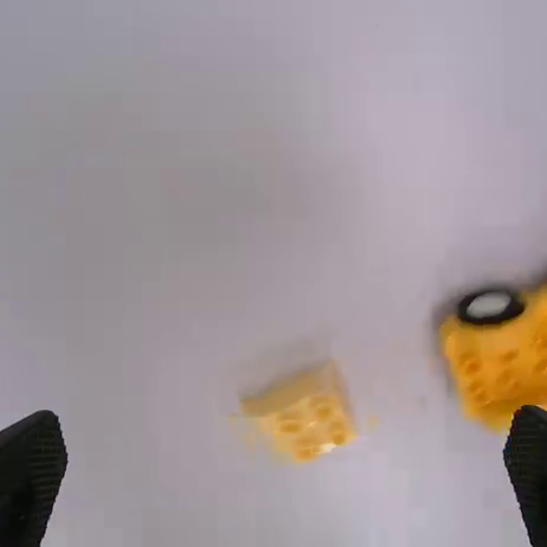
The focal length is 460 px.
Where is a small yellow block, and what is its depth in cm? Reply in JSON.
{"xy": [302, 411], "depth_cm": 20.6}
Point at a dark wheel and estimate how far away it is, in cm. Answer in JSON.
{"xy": [489, 307], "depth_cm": 19.8}
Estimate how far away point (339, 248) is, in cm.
20.5
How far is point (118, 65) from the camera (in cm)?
17.9
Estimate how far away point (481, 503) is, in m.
0.254
